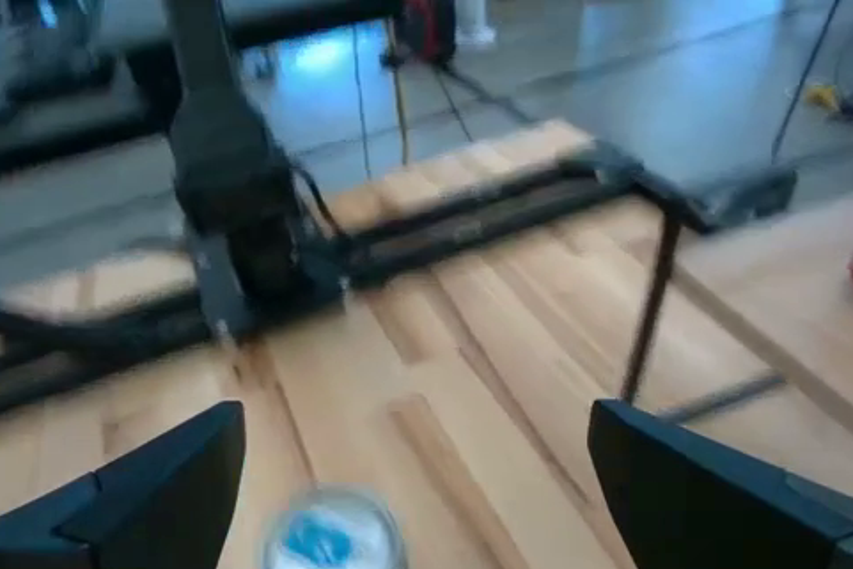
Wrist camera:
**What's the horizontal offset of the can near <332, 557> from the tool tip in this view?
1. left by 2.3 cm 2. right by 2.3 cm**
1

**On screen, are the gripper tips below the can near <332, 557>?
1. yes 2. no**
2

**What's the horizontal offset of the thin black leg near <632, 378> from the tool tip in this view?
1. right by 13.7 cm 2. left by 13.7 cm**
1

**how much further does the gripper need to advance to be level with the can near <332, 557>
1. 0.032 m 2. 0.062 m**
2

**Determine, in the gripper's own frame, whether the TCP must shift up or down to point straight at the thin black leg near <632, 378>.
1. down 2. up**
1

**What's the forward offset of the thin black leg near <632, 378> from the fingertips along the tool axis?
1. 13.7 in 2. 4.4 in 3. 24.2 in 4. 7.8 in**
4

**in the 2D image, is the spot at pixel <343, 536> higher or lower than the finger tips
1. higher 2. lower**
2

